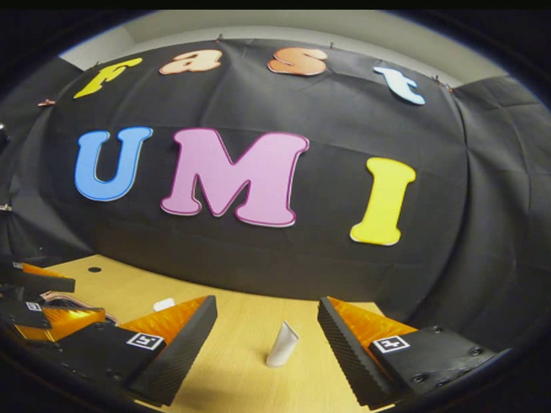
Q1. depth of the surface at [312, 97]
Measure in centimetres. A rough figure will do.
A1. ~50 centimetres

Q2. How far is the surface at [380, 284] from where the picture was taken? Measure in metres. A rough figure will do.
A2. ~0.57 metres

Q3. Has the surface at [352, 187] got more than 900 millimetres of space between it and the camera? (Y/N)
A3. N

